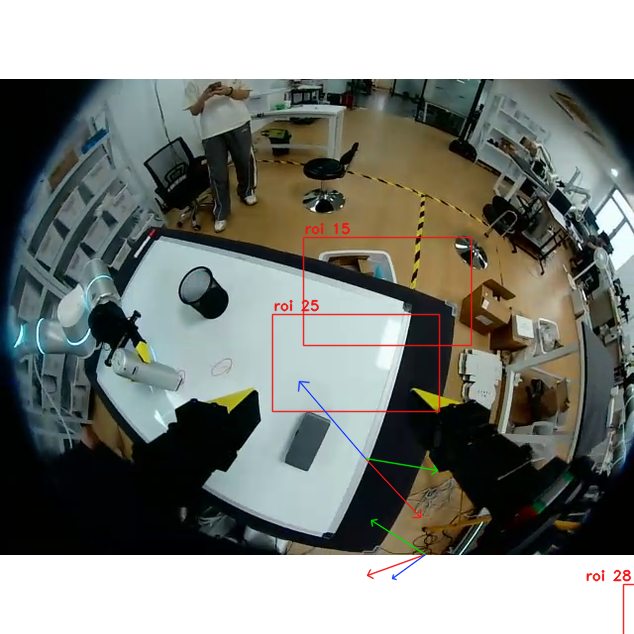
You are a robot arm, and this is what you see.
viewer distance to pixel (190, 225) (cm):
153.6
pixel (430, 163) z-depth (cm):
212.9
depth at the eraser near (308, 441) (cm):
32.4
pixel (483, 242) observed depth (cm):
159.8
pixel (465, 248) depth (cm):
152.1
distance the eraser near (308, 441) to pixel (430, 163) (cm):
336.4
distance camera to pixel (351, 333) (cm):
43.6
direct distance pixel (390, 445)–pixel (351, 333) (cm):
25.4
